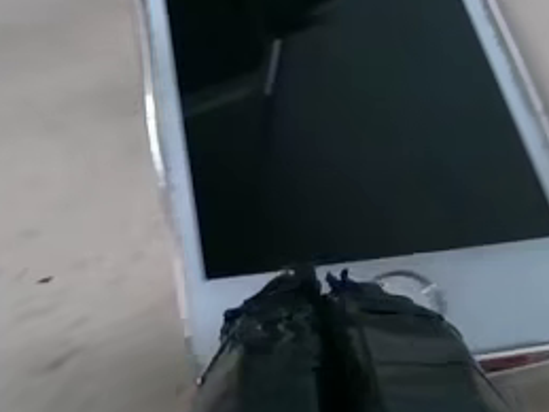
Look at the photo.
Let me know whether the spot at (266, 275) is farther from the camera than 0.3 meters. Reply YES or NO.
NO

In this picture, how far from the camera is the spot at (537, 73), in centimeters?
That's 14.2 centimeters.

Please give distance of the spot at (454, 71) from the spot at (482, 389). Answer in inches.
About 3.1 inches.

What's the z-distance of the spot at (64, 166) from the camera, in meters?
The camera is 0.142 meters from the spot at (64, 166).

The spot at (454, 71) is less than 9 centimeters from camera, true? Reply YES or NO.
NO

